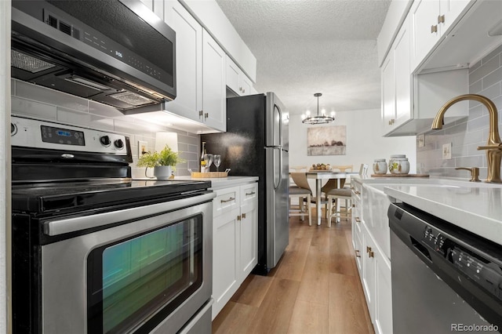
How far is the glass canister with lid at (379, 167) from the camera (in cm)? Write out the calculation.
Endpoints: (380, 158), (380, 174)
Real size ~ 14.8 cm
Apparent size = 174 - 158 = 16 px
Focal length ~ 250 px
Depth = focal length * real size / apparent size = 250 * 14.8 / 16 = 231.2 cm
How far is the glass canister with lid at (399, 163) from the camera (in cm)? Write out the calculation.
Endpoints: (388, 164), (409, 164)
Real size ~ 18.3 cm
Apparent size = 409 - 388 = 21 px
Depth = focal length * real size / apparent size = 250 * 18.3 / 21 = 217.9 cm
